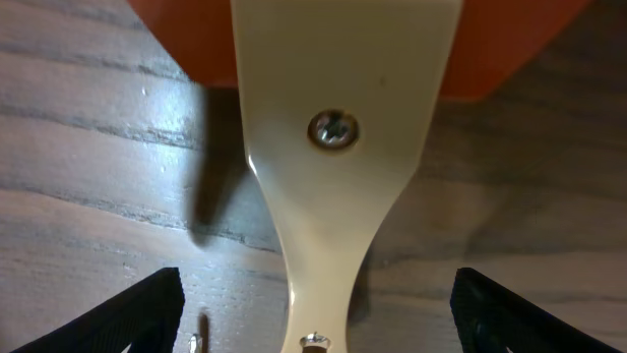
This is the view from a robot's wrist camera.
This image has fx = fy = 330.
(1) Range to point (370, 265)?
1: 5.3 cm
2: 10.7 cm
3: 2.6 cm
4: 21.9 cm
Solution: 2
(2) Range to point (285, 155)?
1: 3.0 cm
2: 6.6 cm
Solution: 2
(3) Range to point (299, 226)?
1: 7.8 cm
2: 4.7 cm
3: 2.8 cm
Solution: 1
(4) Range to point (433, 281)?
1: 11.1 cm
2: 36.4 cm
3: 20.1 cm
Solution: 1
